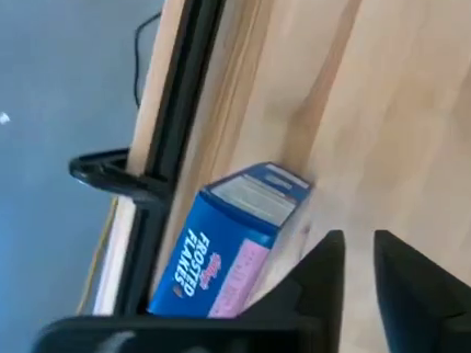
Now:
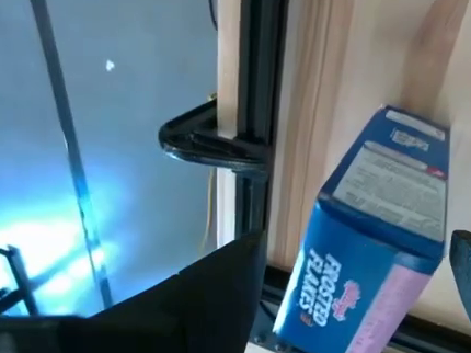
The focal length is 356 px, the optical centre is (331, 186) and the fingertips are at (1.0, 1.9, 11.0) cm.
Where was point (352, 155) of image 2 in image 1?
[231, 177]
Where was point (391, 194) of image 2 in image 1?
[253, 201]
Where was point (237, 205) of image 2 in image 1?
[131, 236]
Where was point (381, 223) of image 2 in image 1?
[241, 211]
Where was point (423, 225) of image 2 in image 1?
[270, 218]
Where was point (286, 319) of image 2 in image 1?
[161, 293]
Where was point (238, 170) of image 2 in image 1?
[139, 200]
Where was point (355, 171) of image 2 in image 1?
[231, 185]
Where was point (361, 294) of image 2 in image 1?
[221, 265]
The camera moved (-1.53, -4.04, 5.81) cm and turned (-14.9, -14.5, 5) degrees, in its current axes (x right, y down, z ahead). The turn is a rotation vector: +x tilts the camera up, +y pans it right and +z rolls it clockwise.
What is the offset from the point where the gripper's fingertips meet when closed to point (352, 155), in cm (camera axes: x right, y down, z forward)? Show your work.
Match in image 1: (231, 177)
Lens distortion: small
With the camera's turn undone = (231, 177) rotated by (14.9, 14.5, -5) degrees = (318, 88)
Disparity in y = 88 - 155 = -67 px
Pixels from centre = 88 - 186 = -98 px
Depth = (focal length * move down - pixels from centre * move ahead) / disparity = (356 * (-4.04) - (-98) * 5.81) / (-67) = (-1438.24 - (-569.38)) / (-67) = -868.86 / (-67) = 13.0 cm
Right of the camera = (x - centre x) * depth / focal length = (352 - 331) * 13.0 / 356 = 0.8 cm
Down from the camera = (y - centre y) * depth / focal length = (155 - 186) * 13.0 / 356 = -1.1 cm
From the fingertips = (right, down, depth) - fingertips = (0.8, -1.1, 13.0) - (1.0, 1.9, 11.0) = (-0.2, -3.0, 2.0) cm
Would the fingertips close on that exact spot? no
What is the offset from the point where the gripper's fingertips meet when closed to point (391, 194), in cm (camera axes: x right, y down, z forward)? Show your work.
Match in image 1: (253, 201)
Lens distortion: small
With the camera's turn undone = (253, 201) rotated by (14.9, 14.5, -5) degrees = (342, 110)
Disparity in y = 110 - 194 = -84 px
Pixels from centre = 110 - 186 = -76 px
Depth = (focal length * move down - pixels from centre * move ahead) / disparity = (356 * (-4.04) - (-76) * 5.81) / (-84) = (-1438.24 - (-441.56)) / (-84) = -996.68 / (-84) = 11.9 cm
Right of the camera = (x - centre x) * depth / focal length = (391 - 331) * 11.9 / 356 = 2.0 cm
Down from the camera = (y - centre y) * depth / focal length = (194 - 186) * 11.9 / 356 = 0.3 cm
From the fingertips = (right, down, depth) - fingertips = (2.0, 0.3, 11.9) - (1.0, 1.9, 11.0) = (1.0, -1.6, 0.9) cm
Would the fingertips close on that exact spot? maybe
